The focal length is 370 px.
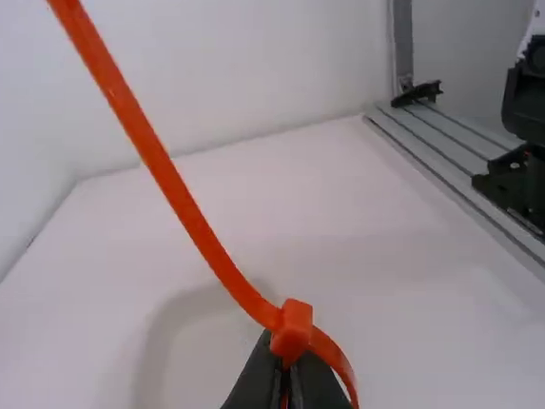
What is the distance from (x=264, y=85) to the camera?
0.820 meters

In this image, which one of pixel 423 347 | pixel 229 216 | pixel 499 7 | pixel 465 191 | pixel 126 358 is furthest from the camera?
pixel 499 7

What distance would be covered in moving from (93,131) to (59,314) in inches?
19.42

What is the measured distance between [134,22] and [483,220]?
0.712 meters

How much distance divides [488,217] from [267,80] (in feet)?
1.802

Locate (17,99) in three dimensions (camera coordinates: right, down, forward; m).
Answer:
(-0.502, -0.207, 0.744)

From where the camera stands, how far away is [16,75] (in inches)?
29.94

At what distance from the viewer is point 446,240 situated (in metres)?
0.433

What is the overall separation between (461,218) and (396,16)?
18.68 inches

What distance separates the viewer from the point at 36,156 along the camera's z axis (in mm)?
755

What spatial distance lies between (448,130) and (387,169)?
12.4 cm

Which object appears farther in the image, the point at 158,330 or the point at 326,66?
the point at 326,66

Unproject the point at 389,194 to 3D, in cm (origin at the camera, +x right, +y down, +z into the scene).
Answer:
(17.3, -1.5, 54.4)

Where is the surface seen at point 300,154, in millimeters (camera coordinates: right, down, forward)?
(55, -99, 740)

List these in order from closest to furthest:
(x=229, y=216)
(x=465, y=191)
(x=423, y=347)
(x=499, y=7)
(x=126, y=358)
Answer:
1. (x=423, y=347)
2. (x=126, y=358)
3. (x=465, y=191)
4. (x=229, y=216)
5. (x=499, y=7)

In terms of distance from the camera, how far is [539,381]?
10.75 inches

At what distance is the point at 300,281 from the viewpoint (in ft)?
1.401

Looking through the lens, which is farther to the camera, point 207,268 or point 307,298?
point 207,268

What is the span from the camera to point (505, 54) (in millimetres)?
794

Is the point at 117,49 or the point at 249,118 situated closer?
the point at 117,49

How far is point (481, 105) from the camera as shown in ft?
2.750

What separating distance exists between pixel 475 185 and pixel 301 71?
487 mm

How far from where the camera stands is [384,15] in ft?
2.527
